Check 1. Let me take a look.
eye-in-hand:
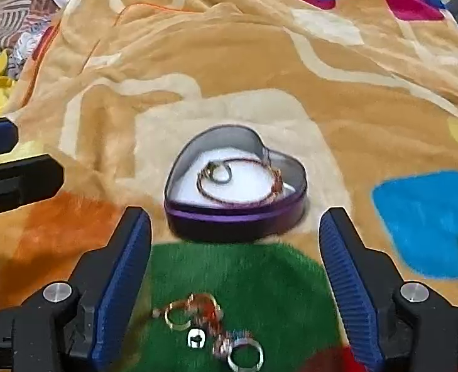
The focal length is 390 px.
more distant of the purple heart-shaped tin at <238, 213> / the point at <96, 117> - the point at <96, 117>
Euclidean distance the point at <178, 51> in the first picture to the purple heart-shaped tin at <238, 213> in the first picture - 23.1 cm
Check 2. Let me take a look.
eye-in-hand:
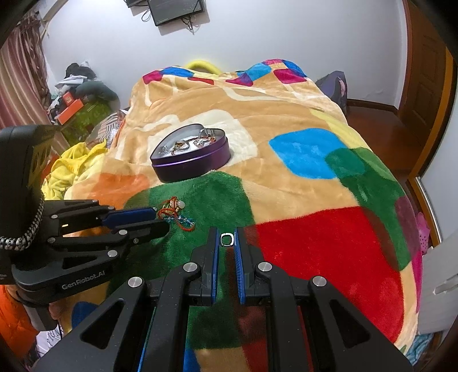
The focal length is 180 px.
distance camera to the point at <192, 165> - 20.2 cm
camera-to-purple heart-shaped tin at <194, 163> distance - 20.2 cm
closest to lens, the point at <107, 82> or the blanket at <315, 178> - the blanket at <315, 178>
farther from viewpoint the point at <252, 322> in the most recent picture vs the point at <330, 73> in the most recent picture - the point at <330, 73> in the most recent picture
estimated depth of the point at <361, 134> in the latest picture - 102.1 cm
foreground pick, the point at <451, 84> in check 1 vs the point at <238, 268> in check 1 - the point at <238, 268> in check 1
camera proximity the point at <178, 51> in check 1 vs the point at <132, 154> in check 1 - the point at <132, 154> in check 1
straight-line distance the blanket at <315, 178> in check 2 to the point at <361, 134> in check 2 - 137.3 cm
